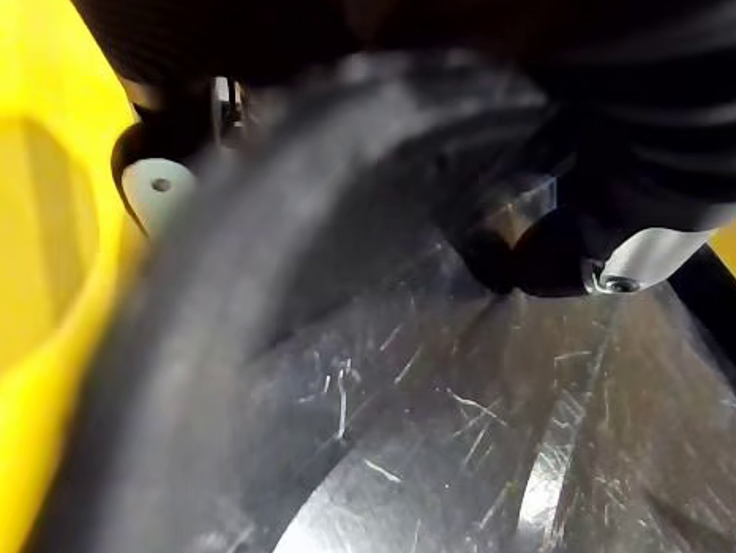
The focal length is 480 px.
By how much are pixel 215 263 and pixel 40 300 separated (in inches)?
1.80

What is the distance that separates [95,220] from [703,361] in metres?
0.194

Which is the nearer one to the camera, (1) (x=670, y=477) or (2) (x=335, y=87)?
(2) (x=335, y=87)

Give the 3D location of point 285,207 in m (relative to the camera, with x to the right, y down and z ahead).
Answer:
(-0.017, -0.014, 0.100)

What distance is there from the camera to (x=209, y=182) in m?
0.094

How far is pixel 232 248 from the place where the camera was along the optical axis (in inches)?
3.63

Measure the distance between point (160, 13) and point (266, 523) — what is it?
0.100 metres

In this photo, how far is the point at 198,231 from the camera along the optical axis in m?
0.088

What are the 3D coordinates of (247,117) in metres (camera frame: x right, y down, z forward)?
(-0.023, -0.030, 0.096)

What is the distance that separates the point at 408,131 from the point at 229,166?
1.42 inches

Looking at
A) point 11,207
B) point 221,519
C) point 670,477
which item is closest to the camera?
point 221,519

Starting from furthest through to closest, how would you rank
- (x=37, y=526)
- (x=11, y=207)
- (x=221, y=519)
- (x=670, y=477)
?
(x=670, y=477), (x=11, y=207), (x=221, y=519), (x=37, y=526)

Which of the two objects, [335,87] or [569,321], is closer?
[335,87]

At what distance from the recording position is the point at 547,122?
0.067 metres

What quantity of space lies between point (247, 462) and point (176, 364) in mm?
52

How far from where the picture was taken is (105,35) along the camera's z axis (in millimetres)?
86

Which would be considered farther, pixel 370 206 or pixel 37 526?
pixel 370 206

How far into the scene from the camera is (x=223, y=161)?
95 millimetres

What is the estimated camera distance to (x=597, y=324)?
0.143m

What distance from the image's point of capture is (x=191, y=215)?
91 mm

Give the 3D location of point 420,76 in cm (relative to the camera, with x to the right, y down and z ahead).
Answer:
(1.0, -3.6, 9.1)

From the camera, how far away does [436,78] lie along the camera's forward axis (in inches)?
3.56

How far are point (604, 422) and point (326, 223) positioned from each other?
0.298 ft
